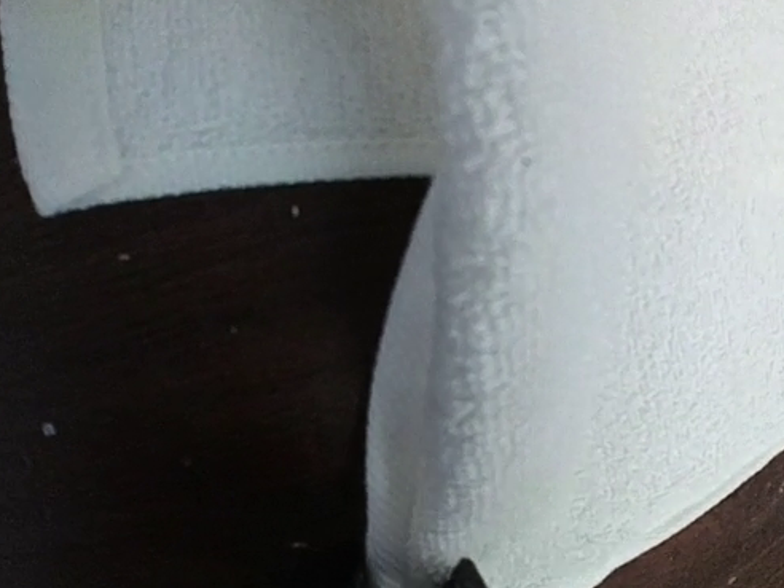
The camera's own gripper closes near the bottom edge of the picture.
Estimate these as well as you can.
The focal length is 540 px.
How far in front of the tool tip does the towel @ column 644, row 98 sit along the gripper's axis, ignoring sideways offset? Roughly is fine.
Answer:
approximately 3 cm
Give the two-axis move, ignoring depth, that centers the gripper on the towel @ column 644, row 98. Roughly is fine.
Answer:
right 4 cm; up 9 cm
